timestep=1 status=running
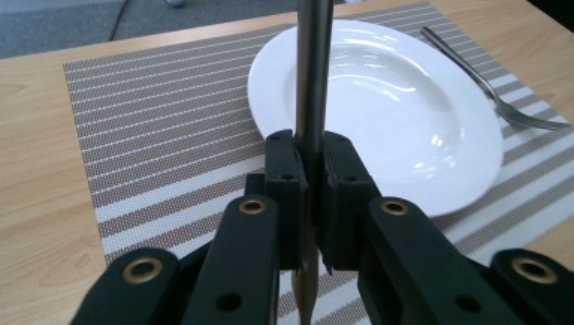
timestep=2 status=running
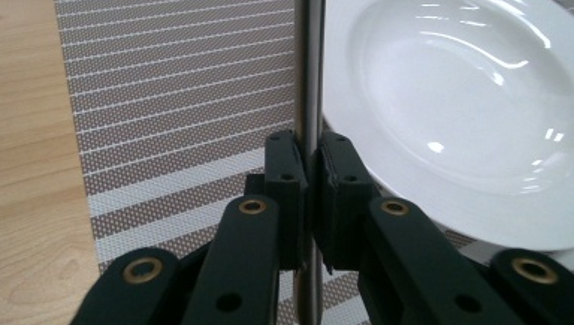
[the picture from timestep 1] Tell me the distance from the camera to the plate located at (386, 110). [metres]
That's 0.299 meters.
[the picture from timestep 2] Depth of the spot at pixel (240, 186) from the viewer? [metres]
Roughly 0.172 meters.
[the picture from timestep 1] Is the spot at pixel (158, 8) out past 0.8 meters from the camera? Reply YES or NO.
YES.
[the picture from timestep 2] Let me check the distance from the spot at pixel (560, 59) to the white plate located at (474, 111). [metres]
Straight line: 0.069 meters.
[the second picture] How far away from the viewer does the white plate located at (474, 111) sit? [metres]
It's roughly 0.213 meters from the lens.
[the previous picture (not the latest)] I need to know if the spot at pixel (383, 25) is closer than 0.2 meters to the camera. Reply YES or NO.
NO.
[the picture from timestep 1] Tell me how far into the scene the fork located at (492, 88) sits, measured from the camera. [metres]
0.347 meters from the camera.
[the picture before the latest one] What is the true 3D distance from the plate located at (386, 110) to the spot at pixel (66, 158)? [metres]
About 0.264 meters, straight-line.
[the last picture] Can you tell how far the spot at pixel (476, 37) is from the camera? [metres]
About 0.236 meters.
